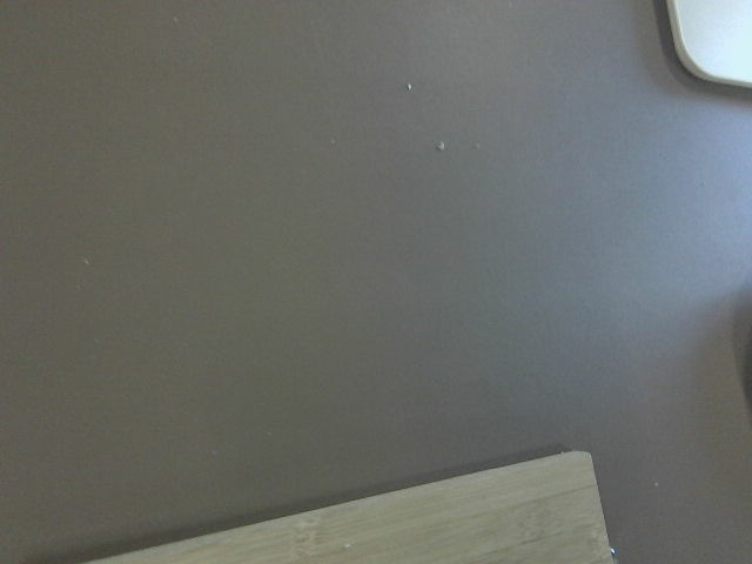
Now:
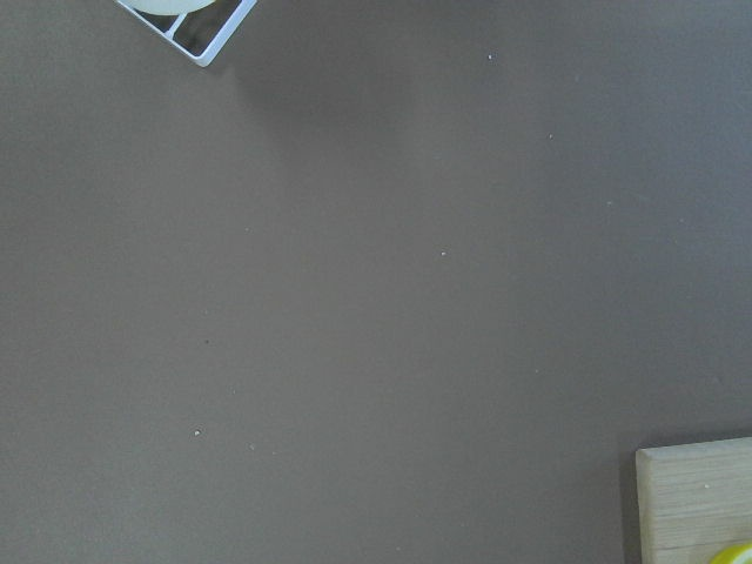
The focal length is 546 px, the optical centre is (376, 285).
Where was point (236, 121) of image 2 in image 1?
out of view
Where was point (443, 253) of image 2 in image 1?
out of view
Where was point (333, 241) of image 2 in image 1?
out of view
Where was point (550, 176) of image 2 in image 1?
out of view
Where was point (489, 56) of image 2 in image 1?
out of view
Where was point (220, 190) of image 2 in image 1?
out of view
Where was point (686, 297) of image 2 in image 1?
[96, 361]
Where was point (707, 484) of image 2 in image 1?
out of view
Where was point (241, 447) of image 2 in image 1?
out of view
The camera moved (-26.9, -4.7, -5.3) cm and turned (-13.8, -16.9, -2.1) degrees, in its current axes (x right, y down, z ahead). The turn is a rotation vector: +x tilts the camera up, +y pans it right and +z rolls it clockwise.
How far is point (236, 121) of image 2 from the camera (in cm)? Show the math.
Same point in image 1: out of view, so can't triangulate
Estimated depth ≈ 35.8 cm
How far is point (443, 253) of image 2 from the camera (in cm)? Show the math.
Same point in image 1: out of view, so can't triangulate
Estimated depth ≈ 36.6 cm
